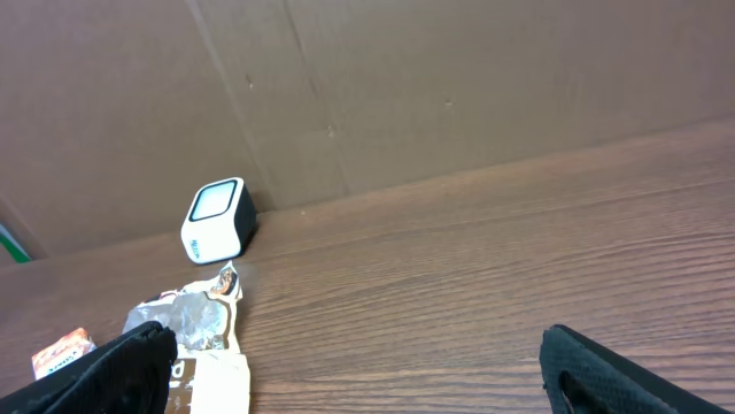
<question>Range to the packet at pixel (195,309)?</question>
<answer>Somewhere near 0.400 m.</answer>
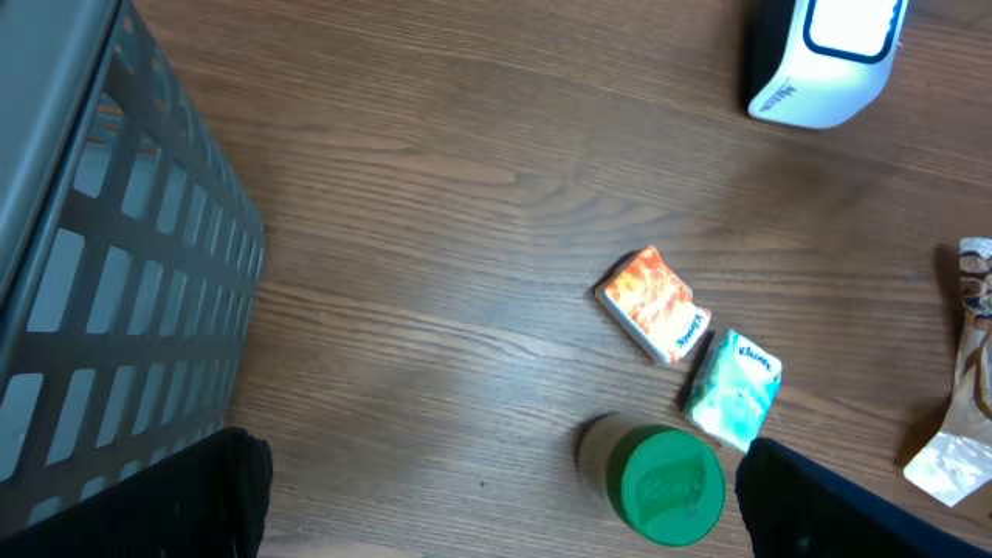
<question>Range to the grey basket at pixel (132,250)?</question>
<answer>Somewhere near 0.158 m.</answer>
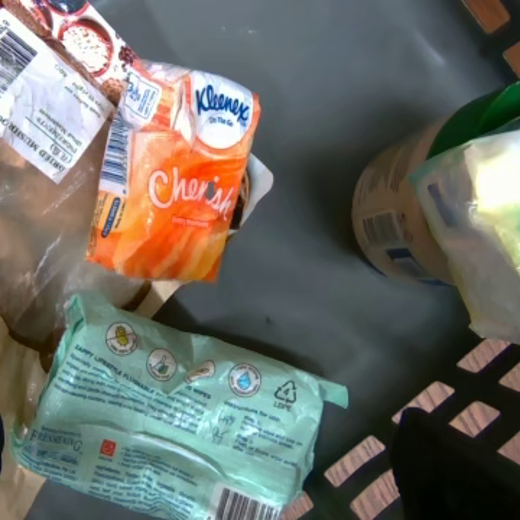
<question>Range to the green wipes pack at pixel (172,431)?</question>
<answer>Somewhere near 0.178 m.</answer>
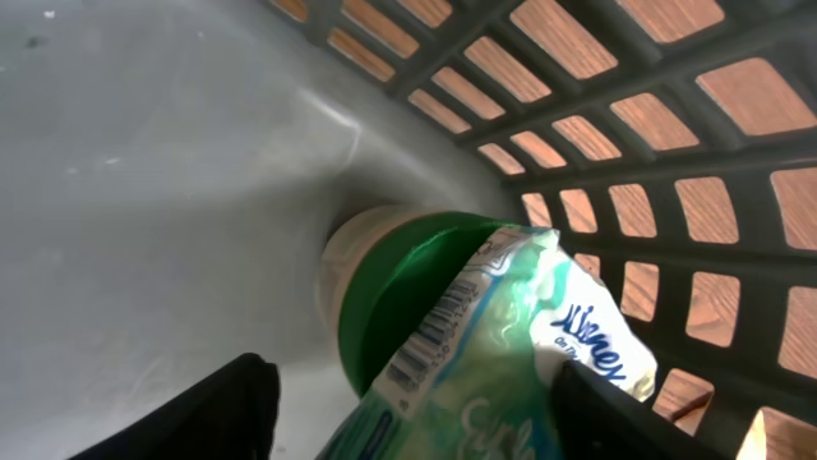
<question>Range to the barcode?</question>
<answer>Somewhere near 0.077 m.</answer>
